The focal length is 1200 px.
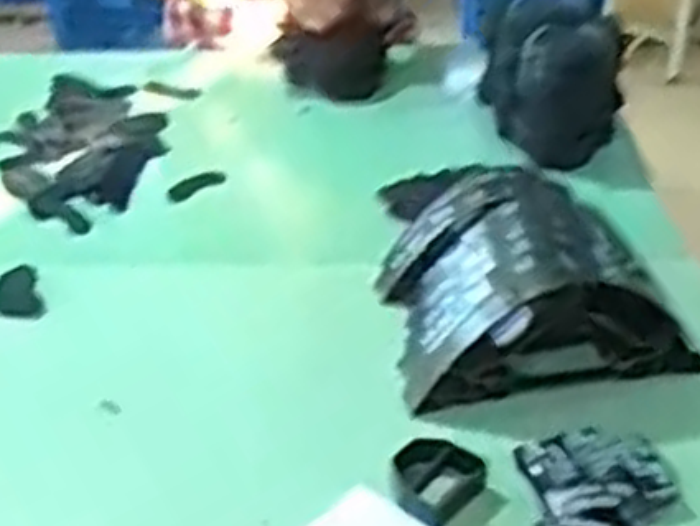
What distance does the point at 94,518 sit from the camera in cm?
106.6

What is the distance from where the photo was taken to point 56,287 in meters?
1.229

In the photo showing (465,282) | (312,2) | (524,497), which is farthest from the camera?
(312,2)

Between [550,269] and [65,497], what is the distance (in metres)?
0.473

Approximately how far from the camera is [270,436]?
3.613ft

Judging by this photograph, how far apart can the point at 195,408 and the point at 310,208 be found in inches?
20.77

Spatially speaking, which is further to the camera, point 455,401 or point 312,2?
point 312,2

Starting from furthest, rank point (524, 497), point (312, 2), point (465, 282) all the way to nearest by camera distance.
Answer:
point (312, 2)
point (465, 282)
point (524, 497)

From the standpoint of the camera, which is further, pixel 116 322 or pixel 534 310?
pixel 116 322

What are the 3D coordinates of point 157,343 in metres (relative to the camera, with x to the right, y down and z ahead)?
(-0.189, 0.079, 1.176)

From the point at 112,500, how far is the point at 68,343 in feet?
0.560

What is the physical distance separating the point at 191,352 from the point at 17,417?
0.183 m

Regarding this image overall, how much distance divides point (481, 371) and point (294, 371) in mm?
185

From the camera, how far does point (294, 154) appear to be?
1583mm

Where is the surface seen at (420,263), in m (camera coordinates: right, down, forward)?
(0.071, 0.000, 1.216)

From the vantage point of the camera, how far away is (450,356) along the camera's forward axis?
1071 millimetres

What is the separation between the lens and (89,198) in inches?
53.30

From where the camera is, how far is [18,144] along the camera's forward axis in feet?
4.726

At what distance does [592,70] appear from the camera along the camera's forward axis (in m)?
1.383

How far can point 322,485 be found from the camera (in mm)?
1073

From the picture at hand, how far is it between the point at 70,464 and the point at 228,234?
0.351 metres

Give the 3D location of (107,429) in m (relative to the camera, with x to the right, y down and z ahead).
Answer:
(-0.220, 0.151, 1.087)

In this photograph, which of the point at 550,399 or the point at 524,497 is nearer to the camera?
the point at 524,497
